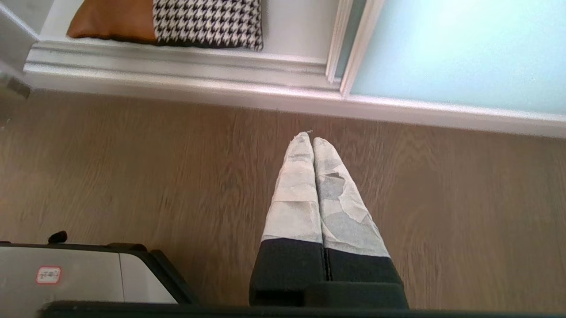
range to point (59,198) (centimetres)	69
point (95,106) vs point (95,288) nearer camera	point (95,288)
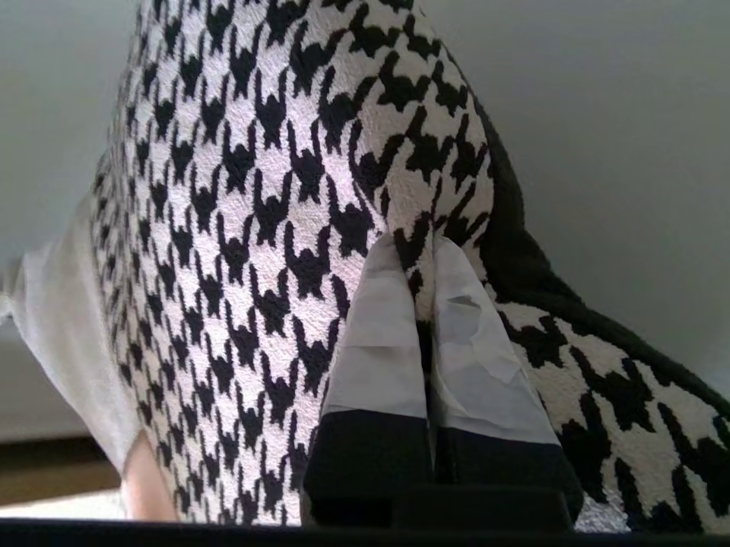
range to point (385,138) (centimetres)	14
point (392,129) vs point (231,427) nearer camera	point (392,129)
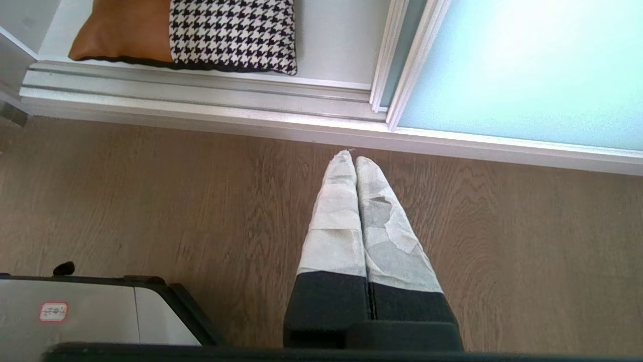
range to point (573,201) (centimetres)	72
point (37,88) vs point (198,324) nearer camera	point (198,324)
